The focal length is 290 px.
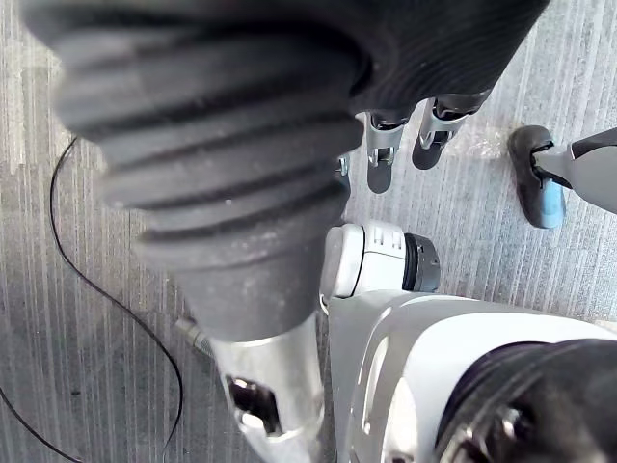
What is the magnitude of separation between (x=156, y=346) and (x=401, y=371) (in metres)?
0.703

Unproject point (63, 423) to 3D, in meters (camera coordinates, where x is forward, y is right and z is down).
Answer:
(0.726, -0.607, 0.459)

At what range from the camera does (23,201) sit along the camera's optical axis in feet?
2.067

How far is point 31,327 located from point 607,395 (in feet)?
3.160

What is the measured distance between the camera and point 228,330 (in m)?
0.060

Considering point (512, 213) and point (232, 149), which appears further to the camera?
point (512, 213)

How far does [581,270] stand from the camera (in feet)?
1.969

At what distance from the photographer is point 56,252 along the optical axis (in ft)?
2.105

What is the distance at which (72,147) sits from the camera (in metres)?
0.605

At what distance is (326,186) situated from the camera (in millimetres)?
57

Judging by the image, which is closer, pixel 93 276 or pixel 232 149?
pixel 232 149

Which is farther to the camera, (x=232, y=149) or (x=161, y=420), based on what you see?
(x=161, y=420)

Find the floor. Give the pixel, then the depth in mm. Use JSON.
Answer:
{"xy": [87, 290], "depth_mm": 652}

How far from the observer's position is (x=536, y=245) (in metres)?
0.588

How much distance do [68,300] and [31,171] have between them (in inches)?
11.56

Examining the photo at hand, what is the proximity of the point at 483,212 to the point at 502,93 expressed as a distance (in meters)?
0.221

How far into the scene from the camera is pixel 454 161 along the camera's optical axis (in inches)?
22.09

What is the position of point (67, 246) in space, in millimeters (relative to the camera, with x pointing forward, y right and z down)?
(639, -516, 7)
